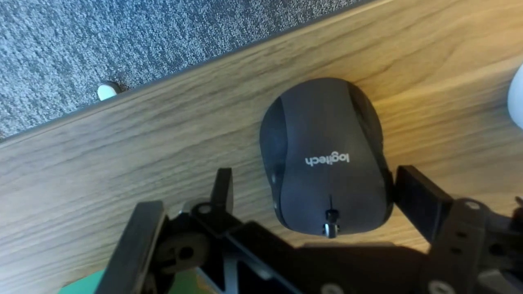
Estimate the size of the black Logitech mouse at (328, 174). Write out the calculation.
Actual span: about 8.2 cm
Edges: (308, 81), (341, 233)
Apparent span = sqrt((341 - 308)^2 + (233 - 81)^2) = 156 px
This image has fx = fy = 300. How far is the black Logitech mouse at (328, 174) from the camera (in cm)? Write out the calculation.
Distance = focal length * actual span / apparent span = 300 * 8.2 / 156 = 15.8 cm
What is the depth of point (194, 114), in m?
0.18
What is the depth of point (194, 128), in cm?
18.2
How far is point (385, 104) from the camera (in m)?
0.17
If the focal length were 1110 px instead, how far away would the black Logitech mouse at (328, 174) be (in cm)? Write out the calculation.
Distance = focal length * actual span / apparent span = 1110 * 8.2 / 156 = 58.3 cm
